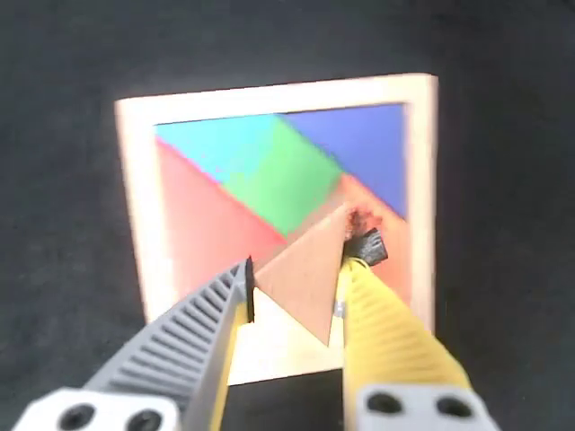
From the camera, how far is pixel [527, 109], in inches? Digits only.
7
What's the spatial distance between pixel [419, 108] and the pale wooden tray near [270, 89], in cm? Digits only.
6
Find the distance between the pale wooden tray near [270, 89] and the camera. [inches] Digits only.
6
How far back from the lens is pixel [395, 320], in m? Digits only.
0.10
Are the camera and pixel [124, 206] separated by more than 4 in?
Yes.
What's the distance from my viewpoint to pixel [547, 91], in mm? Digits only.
168
